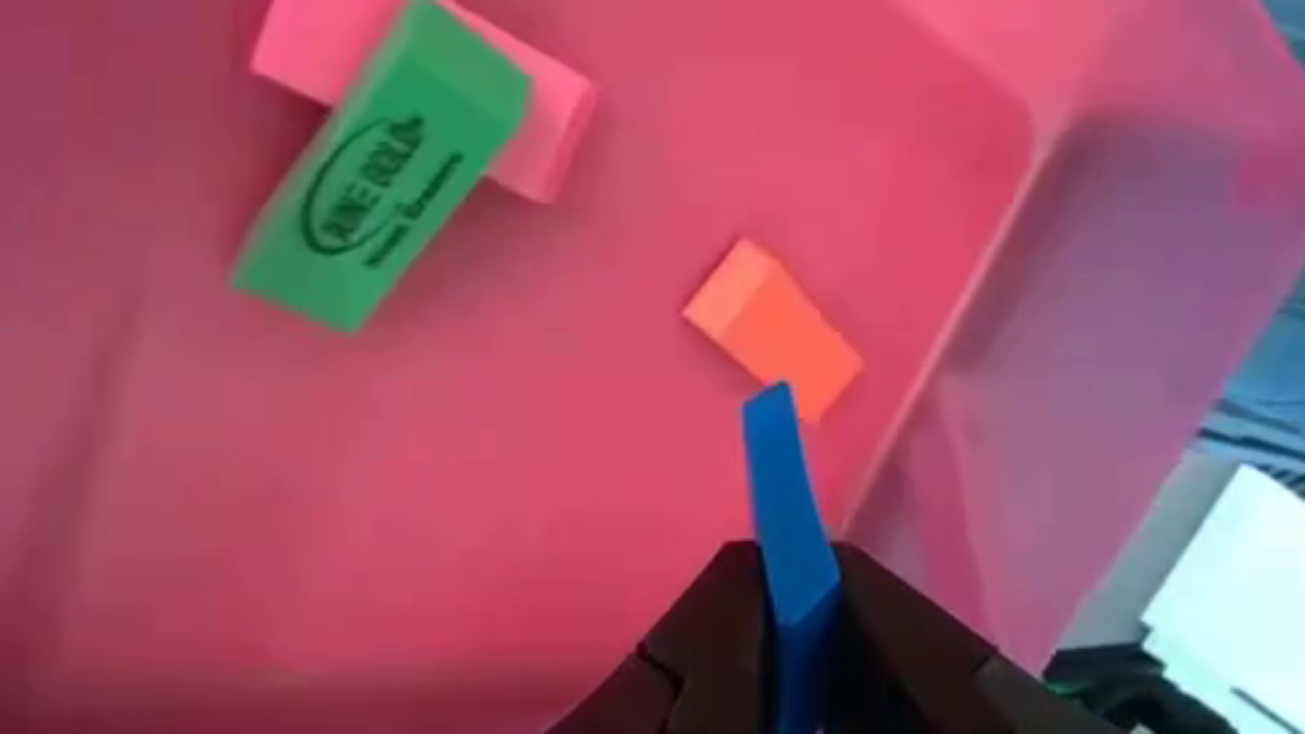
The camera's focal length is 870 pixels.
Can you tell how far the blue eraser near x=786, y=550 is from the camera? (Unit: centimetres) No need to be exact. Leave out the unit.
9
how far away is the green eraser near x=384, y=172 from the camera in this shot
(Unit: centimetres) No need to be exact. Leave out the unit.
13
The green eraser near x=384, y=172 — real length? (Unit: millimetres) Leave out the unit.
50
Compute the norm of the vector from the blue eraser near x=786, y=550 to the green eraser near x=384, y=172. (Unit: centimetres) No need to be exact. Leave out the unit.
8
